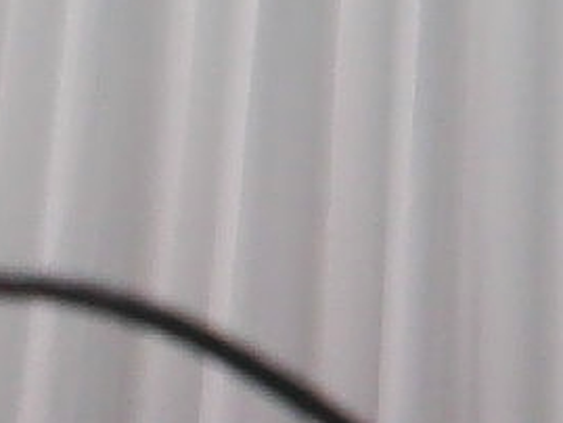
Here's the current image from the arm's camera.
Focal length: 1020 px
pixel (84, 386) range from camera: 79.9 centimetres
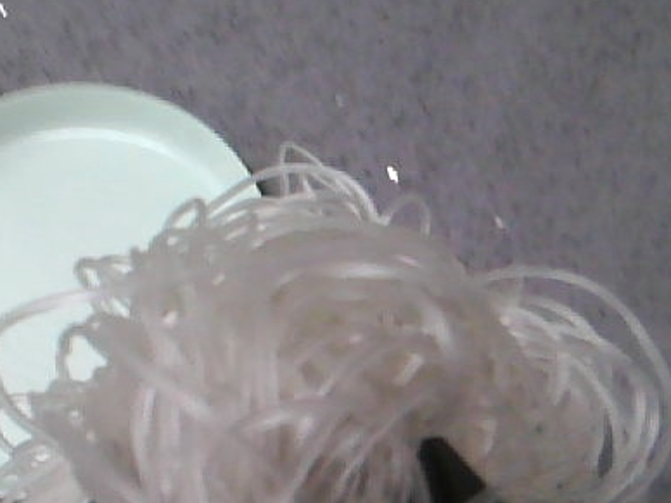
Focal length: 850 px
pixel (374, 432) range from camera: 10.3 centimetres
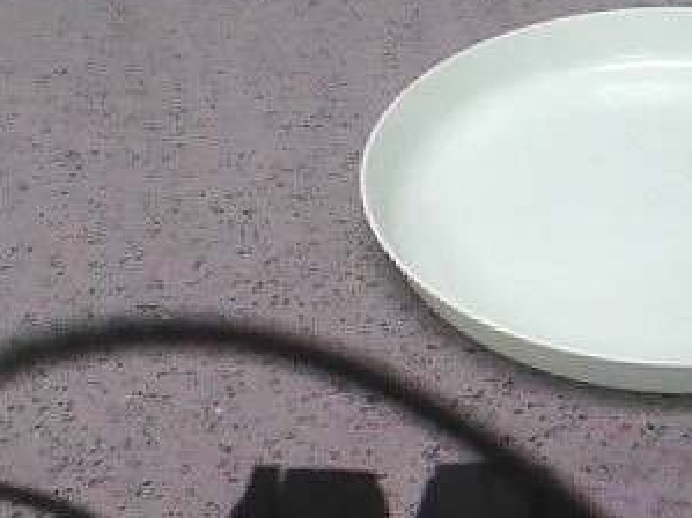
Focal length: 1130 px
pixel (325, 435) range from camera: 29.1 centimetres
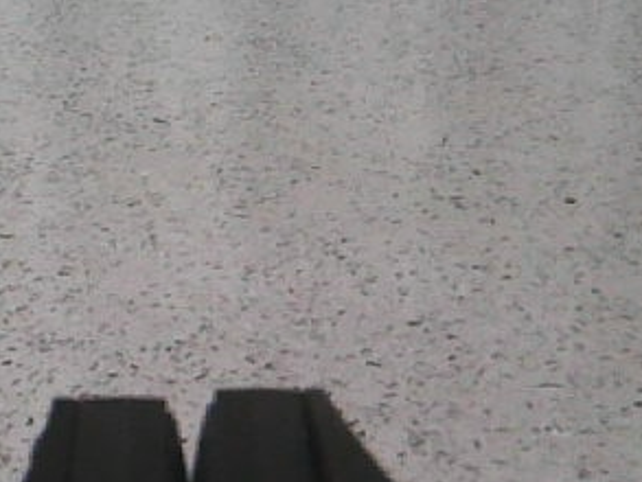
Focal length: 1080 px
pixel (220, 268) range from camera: 27.3 centimetres
